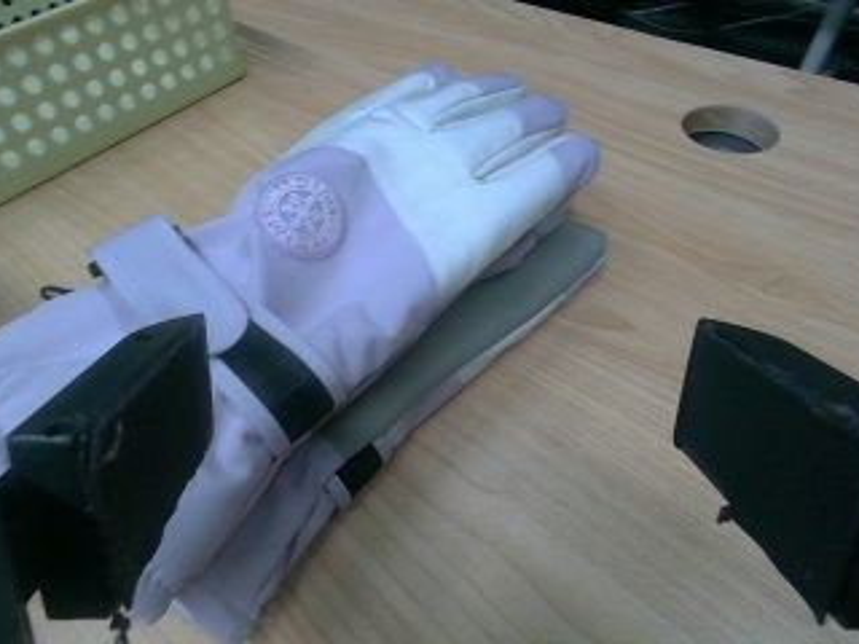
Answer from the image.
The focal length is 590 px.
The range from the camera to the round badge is 18.6 cm.
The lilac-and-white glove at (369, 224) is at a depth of 19.3 cm.
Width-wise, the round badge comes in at 2.7 cm.
